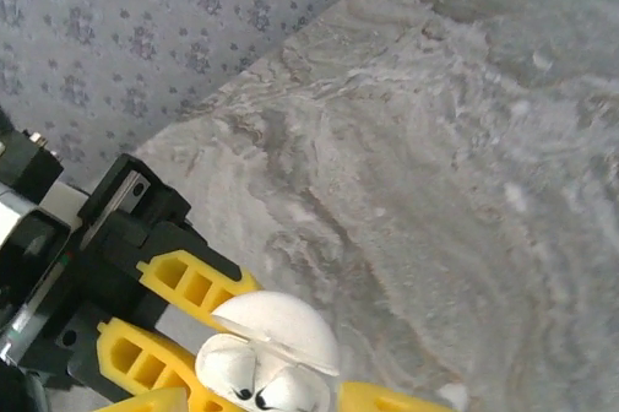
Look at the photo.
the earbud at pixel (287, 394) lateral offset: Right by 9 mm
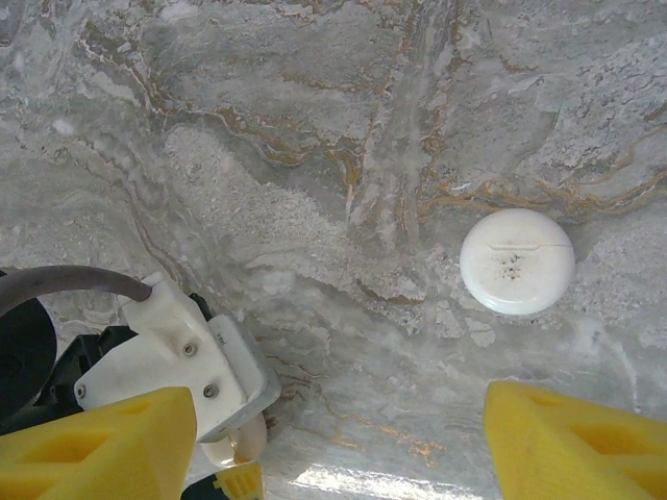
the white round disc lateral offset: Right by 81 mm
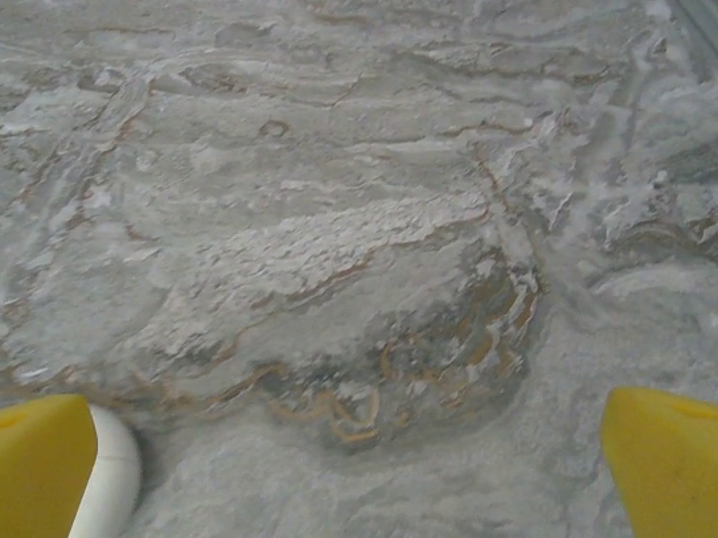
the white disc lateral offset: Left by 70 mm
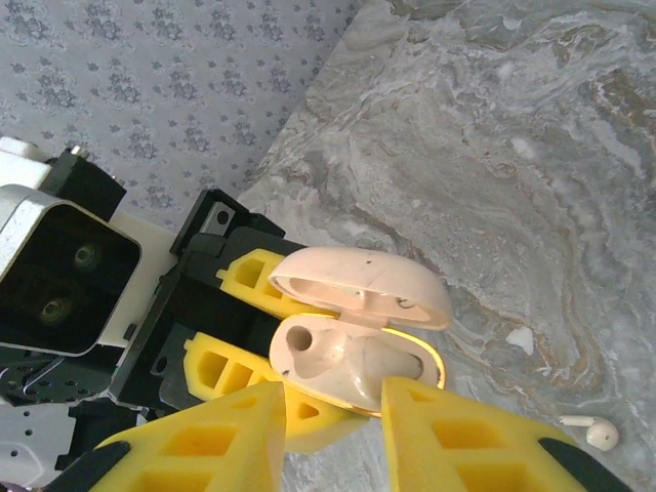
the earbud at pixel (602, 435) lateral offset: Right by 163 mm
